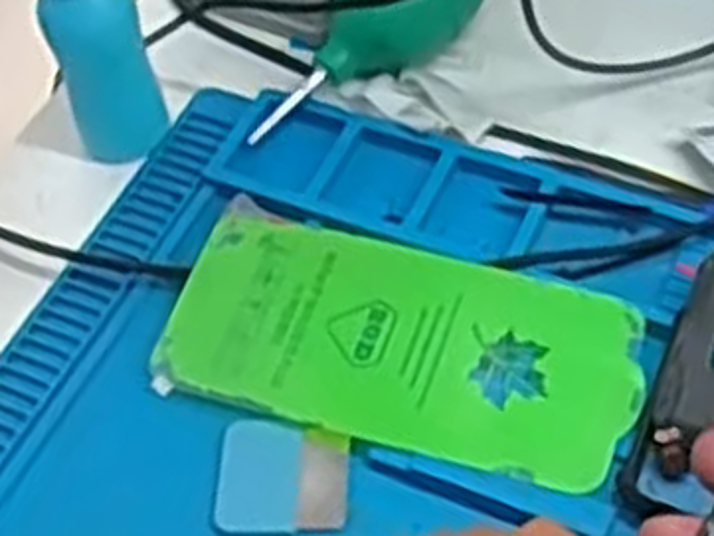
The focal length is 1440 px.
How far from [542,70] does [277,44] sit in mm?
111

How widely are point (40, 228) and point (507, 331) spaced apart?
184 millimetres

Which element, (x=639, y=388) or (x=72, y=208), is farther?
(x=72, y=208)

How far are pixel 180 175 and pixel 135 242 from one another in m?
0.035

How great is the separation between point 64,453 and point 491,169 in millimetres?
184

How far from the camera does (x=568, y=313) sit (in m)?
0.490

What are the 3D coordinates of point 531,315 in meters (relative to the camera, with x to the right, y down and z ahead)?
(0.060, 0.016, 0.491)

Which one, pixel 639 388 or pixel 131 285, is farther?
pixel 131 285

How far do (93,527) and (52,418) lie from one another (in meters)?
0.048

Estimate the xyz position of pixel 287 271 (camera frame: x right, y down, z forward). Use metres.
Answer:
(-0.024, 0.001, 0.509)

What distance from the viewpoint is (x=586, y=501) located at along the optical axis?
451 millimetres

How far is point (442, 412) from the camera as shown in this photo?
47.4 cm

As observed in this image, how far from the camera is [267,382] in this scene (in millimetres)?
490

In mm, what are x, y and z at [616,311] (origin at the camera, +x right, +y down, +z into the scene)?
(89, 15, 489)

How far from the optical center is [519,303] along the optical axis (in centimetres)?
49.4

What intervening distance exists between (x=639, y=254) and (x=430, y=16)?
0.130 metres

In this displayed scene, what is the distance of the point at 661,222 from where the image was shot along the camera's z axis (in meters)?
0.517

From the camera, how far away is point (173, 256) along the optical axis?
53.0 centimetres

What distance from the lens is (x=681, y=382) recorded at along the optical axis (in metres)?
0.462

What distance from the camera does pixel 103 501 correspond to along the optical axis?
46.8 cm
